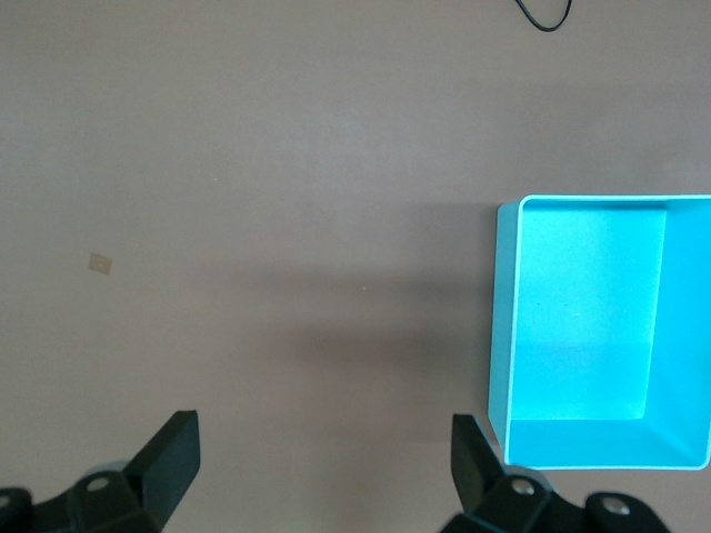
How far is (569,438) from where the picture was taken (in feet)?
1.83

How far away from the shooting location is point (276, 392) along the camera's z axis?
23.49 inches

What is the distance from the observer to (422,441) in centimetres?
60.6

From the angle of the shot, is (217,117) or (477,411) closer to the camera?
(217,117)

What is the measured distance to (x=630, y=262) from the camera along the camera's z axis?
567mm

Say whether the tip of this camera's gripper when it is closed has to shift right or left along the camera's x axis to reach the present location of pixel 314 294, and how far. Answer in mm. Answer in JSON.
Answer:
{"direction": "left", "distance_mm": 47}

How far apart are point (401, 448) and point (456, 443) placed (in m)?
0.51

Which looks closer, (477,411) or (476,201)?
(476,201)

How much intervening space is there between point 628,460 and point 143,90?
0.75m

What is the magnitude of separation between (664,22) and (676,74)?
6.4 centimetres

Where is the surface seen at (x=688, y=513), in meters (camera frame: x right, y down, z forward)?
(0.479, 0.356, 0.621)

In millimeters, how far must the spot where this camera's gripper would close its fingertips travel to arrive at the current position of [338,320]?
418

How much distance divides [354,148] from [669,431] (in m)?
0.55

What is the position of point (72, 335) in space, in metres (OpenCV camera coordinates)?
(-0.393, 0.093, 0.586)

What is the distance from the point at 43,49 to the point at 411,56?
459 mm

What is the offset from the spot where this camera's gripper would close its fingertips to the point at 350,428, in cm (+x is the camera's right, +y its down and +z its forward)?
(0.0, 16.5, 44.0)

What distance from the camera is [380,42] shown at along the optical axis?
0.53 m

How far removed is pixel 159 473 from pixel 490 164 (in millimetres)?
523

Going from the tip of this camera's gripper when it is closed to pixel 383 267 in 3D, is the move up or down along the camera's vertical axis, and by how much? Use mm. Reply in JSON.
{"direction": "up", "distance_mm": 61}

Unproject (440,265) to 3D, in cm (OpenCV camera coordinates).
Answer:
(10.9, -0.3, 57.0)

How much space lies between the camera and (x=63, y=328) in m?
0.58

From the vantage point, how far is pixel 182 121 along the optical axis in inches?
21.44

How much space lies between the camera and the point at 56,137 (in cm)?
54.8

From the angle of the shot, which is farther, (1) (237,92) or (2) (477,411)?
(2) (477,411)

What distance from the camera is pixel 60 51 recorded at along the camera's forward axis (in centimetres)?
53.3
